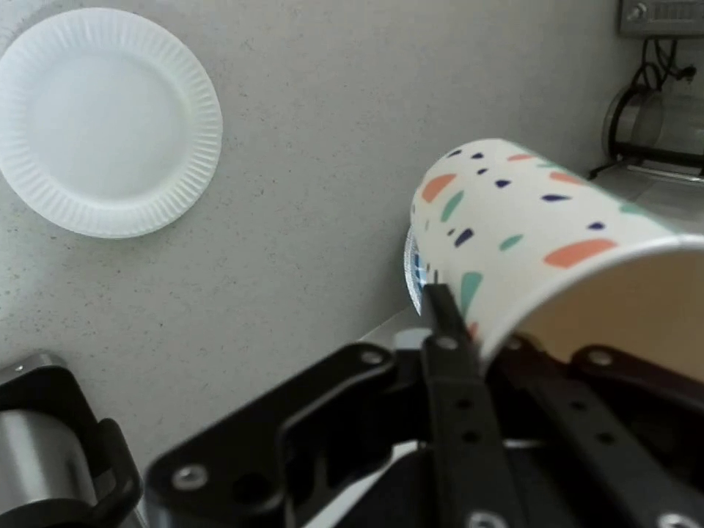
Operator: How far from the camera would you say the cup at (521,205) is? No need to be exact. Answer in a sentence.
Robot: The distance between the lens and the cup at (521,205) is 15 cm.
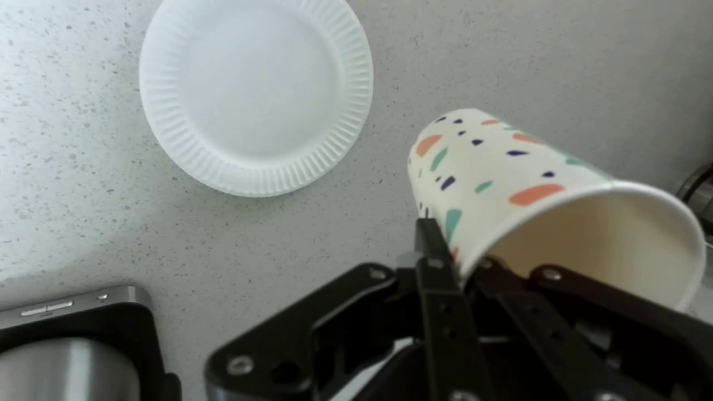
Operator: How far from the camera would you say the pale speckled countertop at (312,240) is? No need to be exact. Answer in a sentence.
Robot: The distance between the lens and the pale speckled countertop at (312,240) is 53 cm.
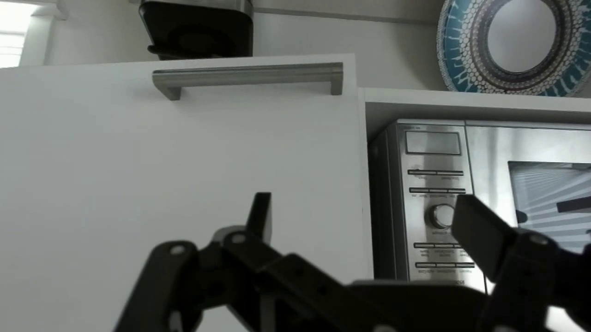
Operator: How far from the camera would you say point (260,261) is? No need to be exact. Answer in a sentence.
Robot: The distance between the lens and point (260,261) is 10 cm.
